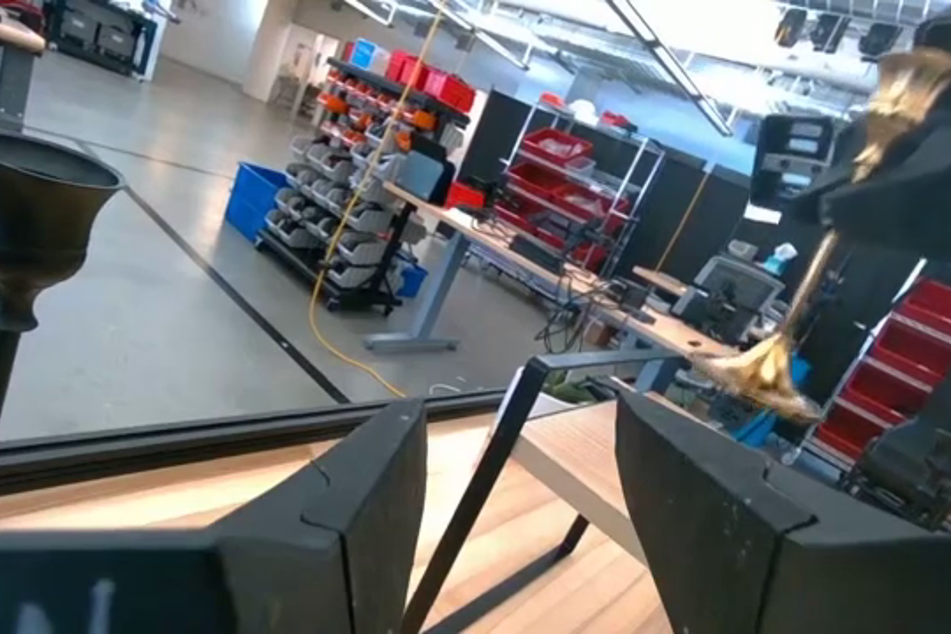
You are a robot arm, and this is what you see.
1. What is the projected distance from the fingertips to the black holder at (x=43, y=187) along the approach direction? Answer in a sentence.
I'd say 1.3 inches.
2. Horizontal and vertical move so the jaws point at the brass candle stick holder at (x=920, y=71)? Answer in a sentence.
That's 8.1 inches right and 3.0 inches up.
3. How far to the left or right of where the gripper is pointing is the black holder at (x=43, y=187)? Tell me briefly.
From here, 4.2 inches left.
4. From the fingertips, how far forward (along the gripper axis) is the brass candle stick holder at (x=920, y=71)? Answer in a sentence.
That'd be 8.0 inches.
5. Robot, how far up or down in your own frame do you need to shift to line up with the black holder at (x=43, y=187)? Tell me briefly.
Around 1.6 inches up, I think.
